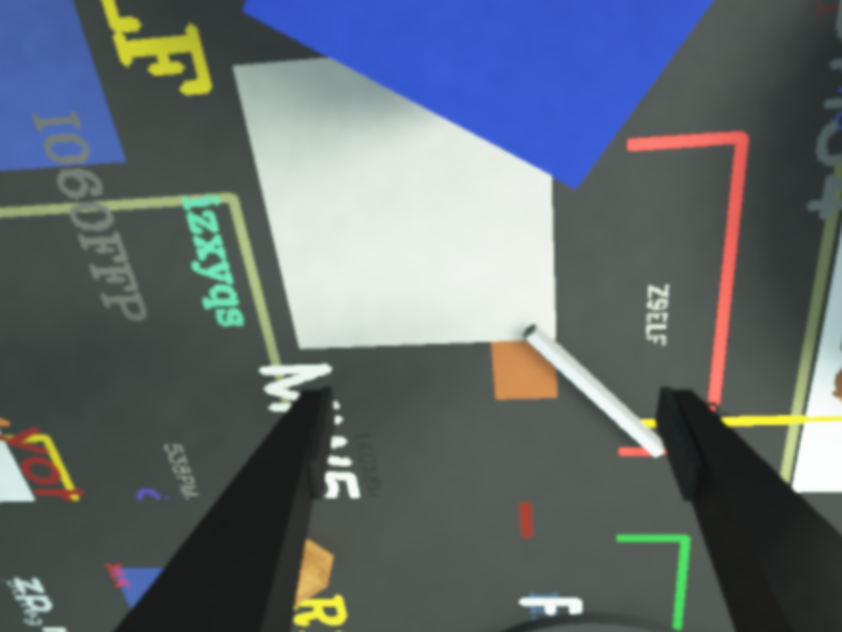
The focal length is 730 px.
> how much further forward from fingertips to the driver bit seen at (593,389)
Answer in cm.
Still 4.2 cm.
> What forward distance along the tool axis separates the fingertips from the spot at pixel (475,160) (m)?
The spot at pixel (475,160): 0.046 m.
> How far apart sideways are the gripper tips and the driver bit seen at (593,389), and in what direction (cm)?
3.0 cm to the right.
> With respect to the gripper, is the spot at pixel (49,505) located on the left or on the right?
That's left.
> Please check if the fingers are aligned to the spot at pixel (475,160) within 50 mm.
yes
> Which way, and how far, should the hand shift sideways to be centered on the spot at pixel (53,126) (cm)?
Best guess: 10.2 cm to the left.
